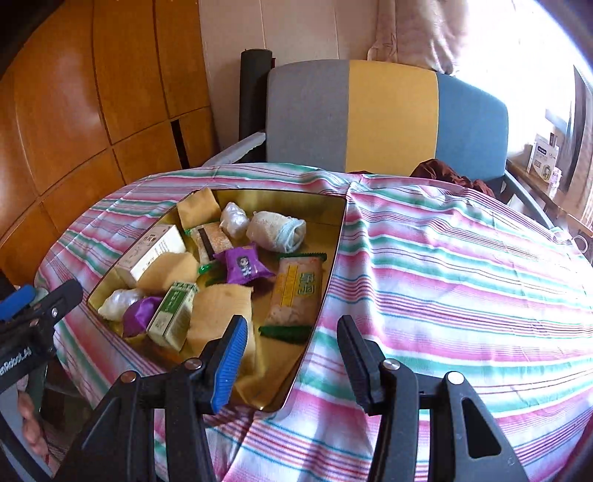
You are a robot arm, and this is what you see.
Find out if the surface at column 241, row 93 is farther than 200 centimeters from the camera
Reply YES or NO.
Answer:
NO
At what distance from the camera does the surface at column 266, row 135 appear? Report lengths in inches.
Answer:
Approx. 37.4 inches
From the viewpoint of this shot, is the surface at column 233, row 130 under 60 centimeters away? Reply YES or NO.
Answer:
NO
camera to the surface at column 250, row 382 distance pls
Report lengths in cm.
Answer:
Approx. 18.7 centimeters
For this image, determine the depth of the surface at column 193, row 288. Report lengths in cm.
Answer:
Approx. 22.5 centimeters
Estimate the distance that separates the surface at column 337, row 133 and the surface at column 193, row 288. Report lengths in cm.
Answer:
Approx. 87.5 centimeters
